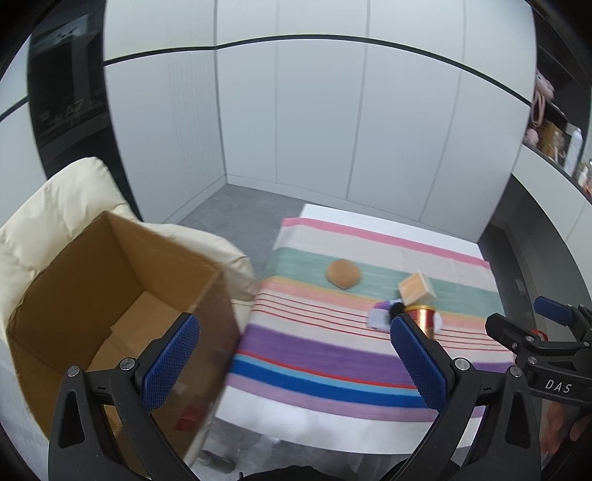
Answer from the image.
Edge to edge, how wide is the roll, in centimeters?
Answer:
roughly 6.6 cm
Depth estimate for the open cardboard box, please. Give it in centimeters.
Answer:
roughly 33.1 cm
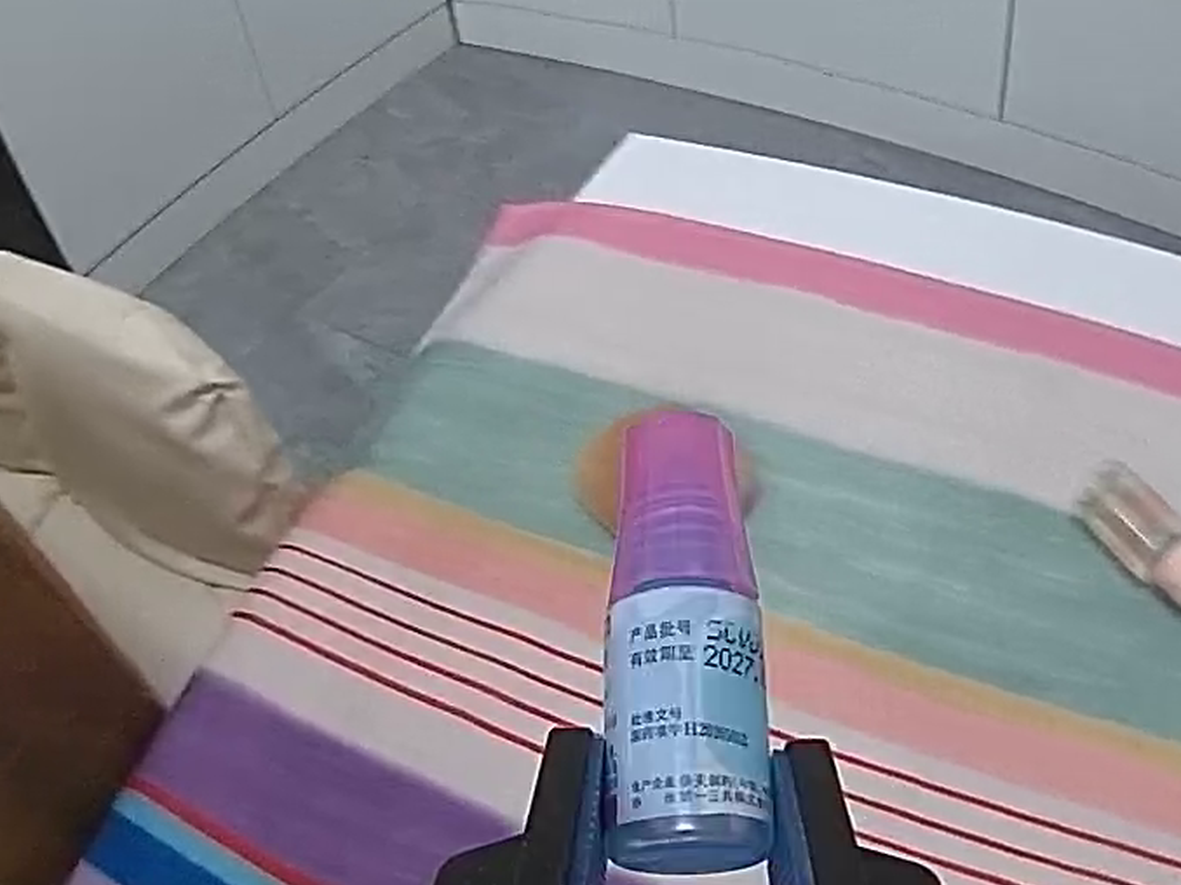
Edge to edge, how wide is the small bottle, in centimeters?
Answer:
roughly 1.8 cm
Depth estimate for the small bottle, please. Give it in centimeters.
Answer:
roughly 11.9 cm
